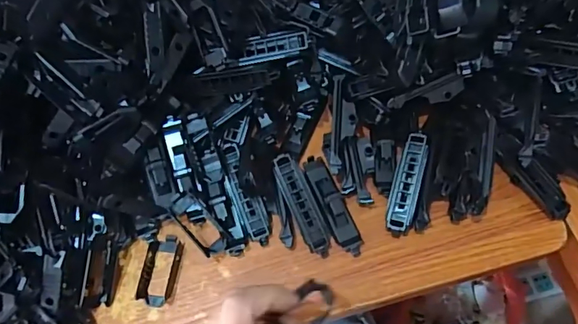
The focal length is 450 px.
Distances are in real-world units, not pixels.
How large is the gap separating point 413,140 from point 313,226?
10.1 cm

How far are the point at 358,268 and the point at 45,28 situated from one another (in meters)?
0.263

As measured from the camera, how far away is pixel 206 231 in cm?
34.7

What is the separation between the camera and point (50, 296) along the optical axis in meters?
0.297

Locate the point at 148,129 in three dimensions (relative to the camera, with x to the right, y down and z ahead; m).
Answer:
(-0.100, -0.023, 0.321)

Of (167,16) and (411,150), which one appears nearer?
(167,16)

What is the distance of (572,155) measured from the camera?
0.344 m

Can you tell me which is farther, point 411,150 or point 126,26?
point 411,150

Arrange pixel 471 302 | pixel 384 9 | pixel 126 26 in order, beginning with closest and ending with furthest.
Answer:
pixel 126 26, pixel 384 9, pixel 471 302

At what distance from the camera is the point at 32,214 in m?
0.313

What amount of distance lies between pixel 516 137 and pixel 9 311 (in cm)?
36.6

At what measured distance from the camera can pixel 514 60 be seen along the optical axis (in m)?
0.339

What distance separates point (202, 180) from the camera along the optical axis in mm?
337

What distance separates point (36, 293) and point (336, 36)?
0.272 metres

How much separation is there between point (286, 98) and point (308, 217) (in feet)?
0.311

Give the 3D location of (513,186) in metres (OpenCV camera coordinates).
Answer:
(0.175, 0.019, 0.351)

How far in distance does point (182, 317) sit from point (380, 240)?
154 mm

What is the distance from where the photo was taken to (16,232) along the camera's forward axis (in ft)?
1.035

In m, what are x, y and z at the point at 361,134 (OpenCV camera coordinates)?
(0.060, -0.023, 0.378)

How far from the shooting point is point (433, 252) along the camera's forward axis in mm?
329

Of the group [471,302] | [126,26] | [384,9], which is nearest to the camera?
[126,26]

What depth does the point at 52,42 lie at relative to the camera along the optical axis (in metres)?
0.286
